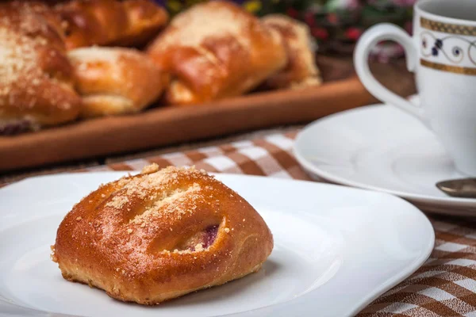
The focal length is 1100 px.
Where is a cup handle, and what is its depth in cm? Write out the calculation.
Position in the image: (368, 75)
Edge pixels: (373, 26), (425, 124)
Span in pixels = √((425 - 373)² + (124 - 26)²) = 111 px
True span ≈ 5.8 cm
Distance from the camera = focal length · true span / span in pixels = 1100 · 5.8 / 111 = 57.5 cm
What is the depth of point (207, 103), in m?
0.713
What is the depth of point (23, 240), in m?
0.451
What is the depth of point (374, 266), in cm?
41.7
